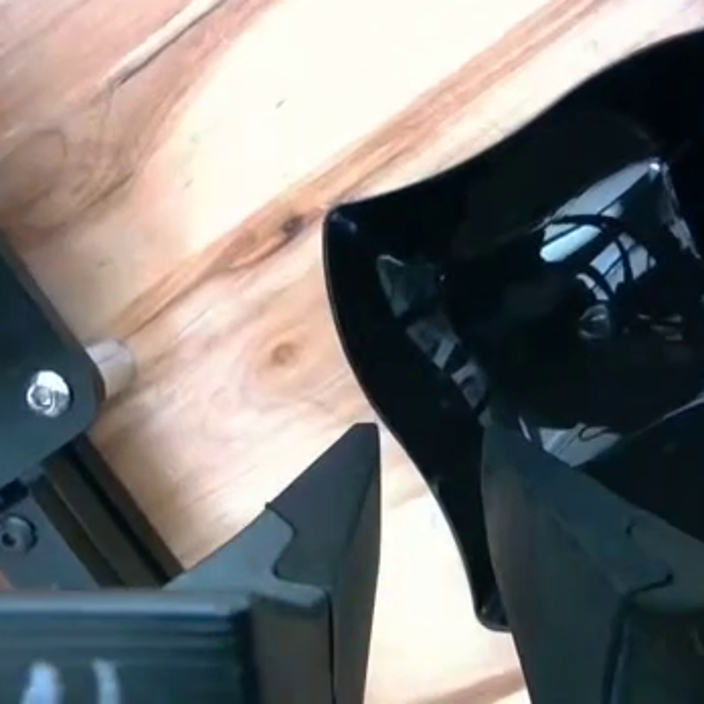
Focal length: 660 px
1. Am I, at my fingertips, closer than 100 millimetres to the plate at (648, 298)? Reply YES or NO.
YES
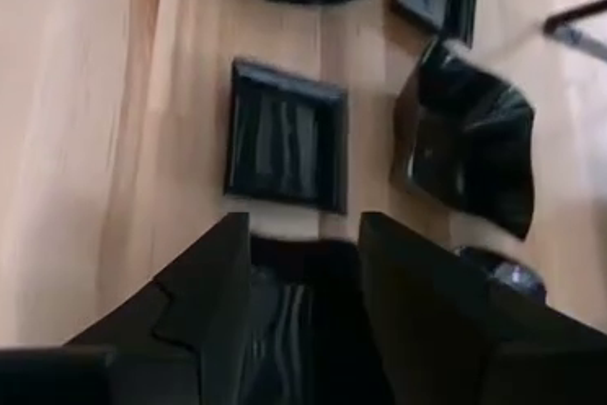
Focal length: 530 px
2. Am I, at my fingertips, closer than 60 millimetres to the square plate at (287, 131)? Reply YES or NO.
NO
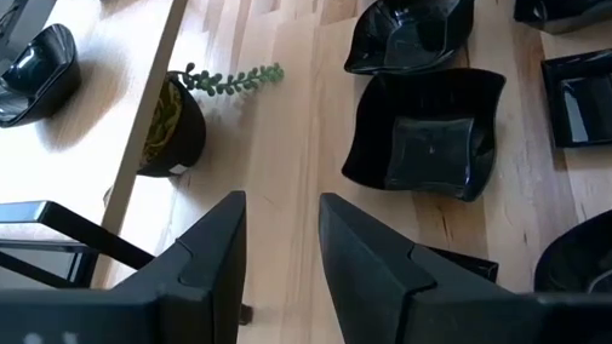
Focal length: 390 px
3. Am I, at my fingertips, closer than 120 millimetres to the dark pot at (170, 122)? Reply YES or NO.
NO
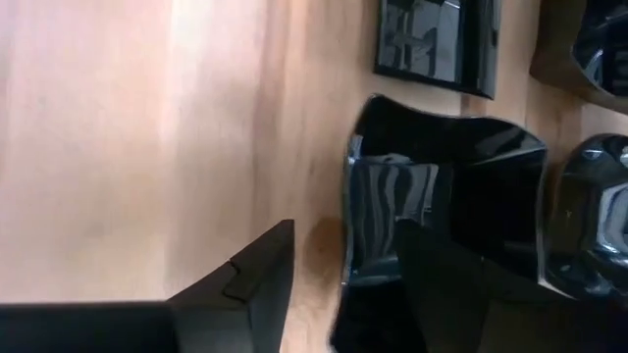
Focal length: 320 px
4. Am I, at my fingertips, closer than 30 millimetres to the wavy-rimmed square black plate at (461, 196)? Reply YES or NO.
NO
